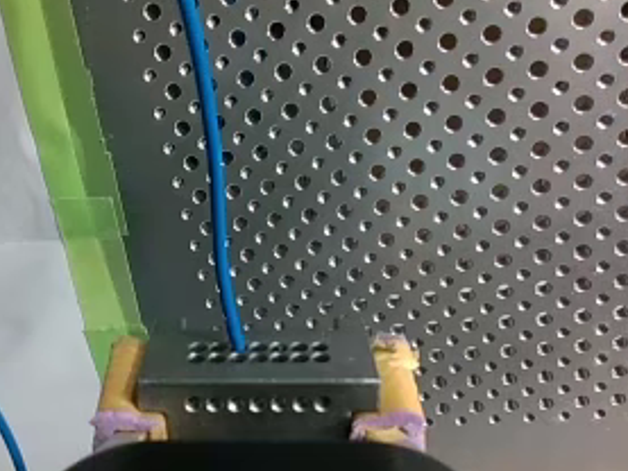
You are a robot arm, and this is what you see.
estimated 3D distance, the surface at [295, 91] to the surface at [137, 121]:
8.9 centimeters.
d(the surface at [1, 417], the surface at [515, 23]):
41.4 centimeters.
3D distance between the surface at [520, 343] and the surface at [87, 343]:
26.9 centimeters.
depth diff the surface at [1, 417] - the surface at [166, 186]:
8.5 centimeters.
the surface at [515, 23] depth (from camera):
33.3 centimeters.
